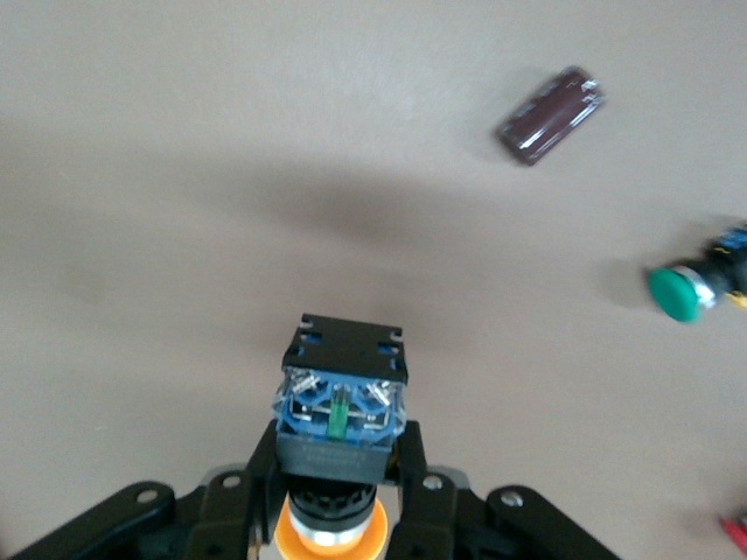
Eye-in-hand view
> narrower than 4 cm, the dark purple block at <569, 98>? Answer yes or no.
Yes.
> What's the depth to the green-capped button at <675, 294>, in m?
About 0.282 m.
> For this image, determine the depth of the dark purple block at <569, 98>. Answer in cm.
24.6 cm, roughly.
